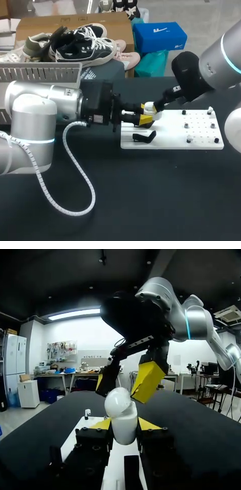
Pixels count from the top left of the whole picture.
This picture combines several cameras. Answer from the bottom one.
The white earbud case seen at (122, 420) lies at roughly 10 centimetres from the camera.
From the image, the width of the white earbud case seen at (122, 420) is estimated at 3 centimetres.
